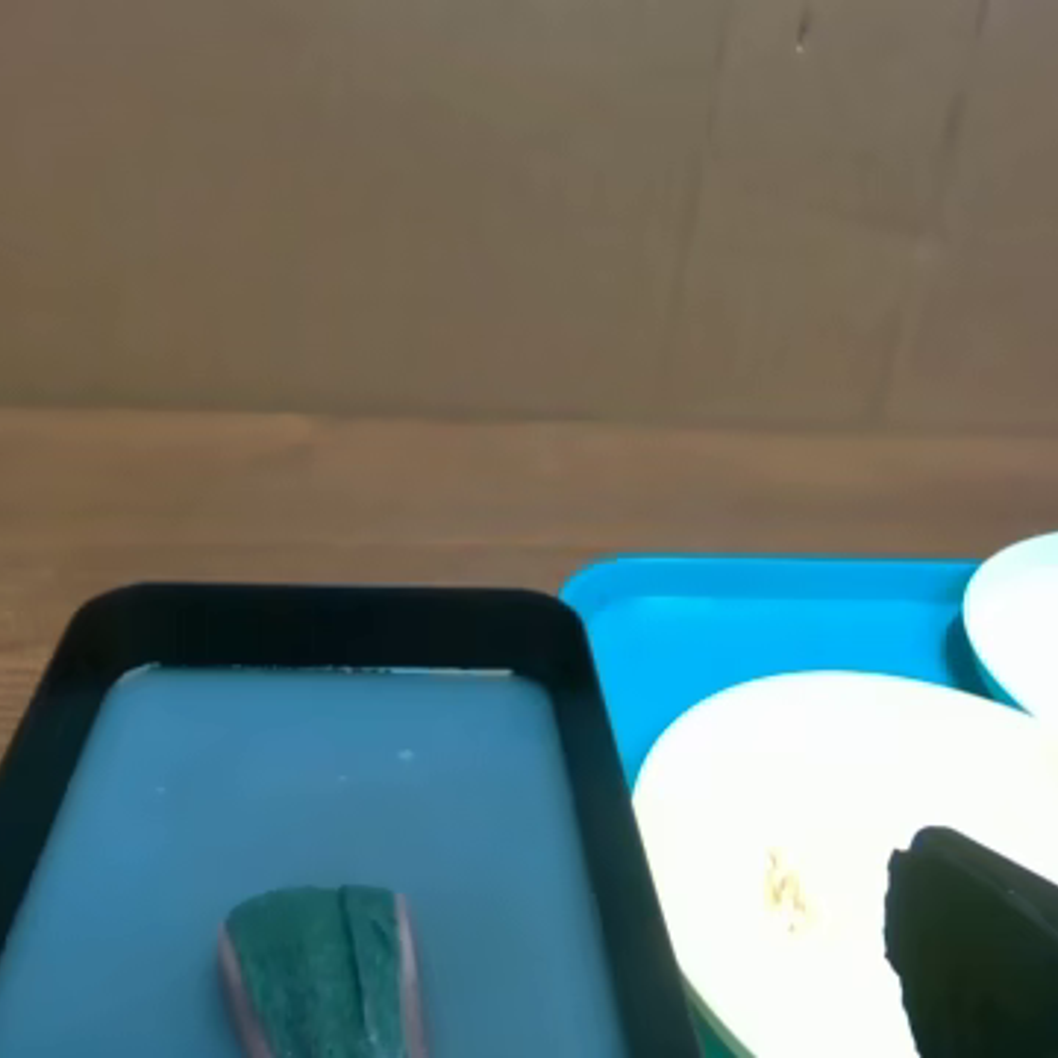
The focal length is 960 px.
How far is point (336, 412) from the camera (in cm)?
62.2
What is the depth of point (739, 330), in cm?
60.7
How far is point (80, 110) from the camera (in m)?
0.542
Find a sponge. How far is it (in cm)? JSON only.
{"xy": [318, 971], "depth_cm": 23.8}
